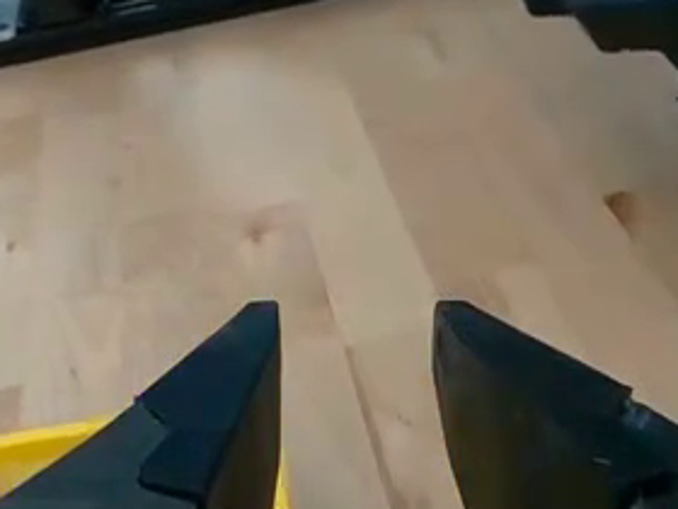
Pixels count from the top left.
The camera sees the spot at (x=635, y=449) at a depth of 6.7 cm.
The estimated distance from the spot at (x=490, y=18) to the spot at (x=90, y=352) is 33.3 cm.
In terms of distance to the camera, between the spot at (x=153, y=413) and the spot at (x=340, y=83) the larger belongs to the spot at (x=340, y=83).
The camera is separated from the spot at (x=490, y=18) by 51.3 cm.
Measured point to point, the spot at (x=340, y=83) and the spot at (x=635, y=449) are 42.7 cm apart.
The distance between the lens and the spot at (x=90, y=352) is 34.5 cm.
